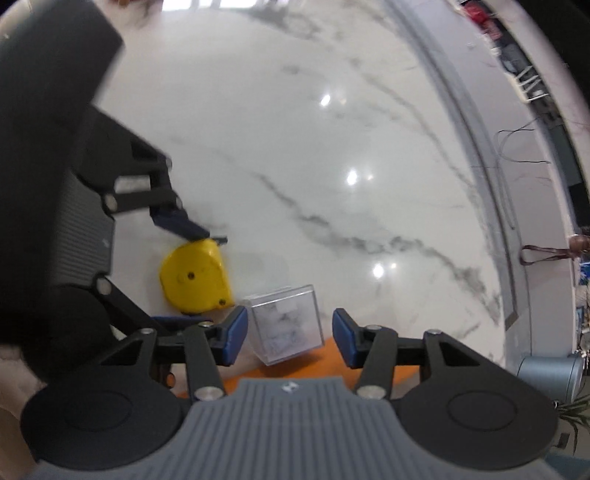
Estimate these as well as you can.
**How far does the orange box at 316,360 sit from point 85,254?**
Roughly 0.163 m

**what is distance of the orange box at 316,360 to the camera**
Roughly 0.189 m

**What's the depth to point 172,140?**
Roughly 0.218 m

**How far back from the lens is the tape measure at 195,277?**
Roughly 0.187 m

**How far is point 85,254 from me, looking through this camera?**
Roughly 0.092 m

